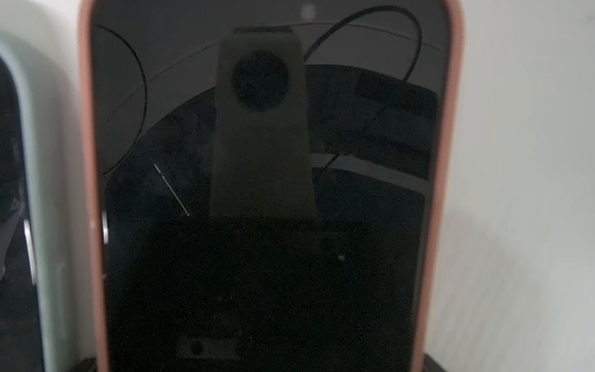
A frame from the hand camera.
(1) Give me the depth of the spot at (269, 242). (Unit: mm) Leave out the unit.
Solution: 83
(2) What's the z-distance of the spot at (500, 175) from the camera? (Unit: mm) Leave out the unit.
Solution: 95
(3) I'd like the distance from the camera to the spot at (138, 86). (Unit: mm) Leave out the unit.
Solution: 72
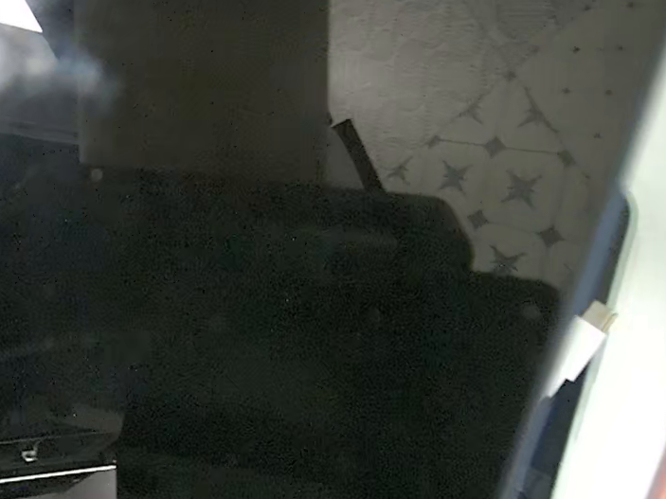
(4) Give me the depth of the spot at (663, 187). (Unit: mm) Leave out the unit.
Solution: 275
(5) What's the z-distance of the spot at (631, 317) from the camera? (Unit: mm) Leave out the unit.
Solution: 273
(6) I'd like the distance from the camera to the spot at (636, 371). (Unit: mm) Leave out the unit.
Solution: 271
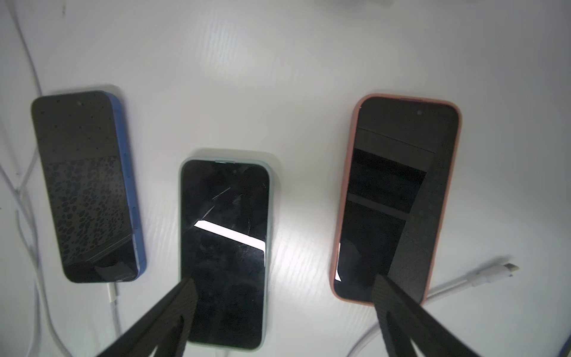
(7) Give me the depth of the spot at (396, 88). (Unit: mm) Leave out the unit.
Solution: 152
(8) What's the z-distance of the spot at (164, 314) from the camera? (Unit: mm) Leave out the unit.
Solution: 72
(9) I'd like the distance from the camera to the spot at (262, 26). (Unit: mm) Leave out the unit.
Solution: 153
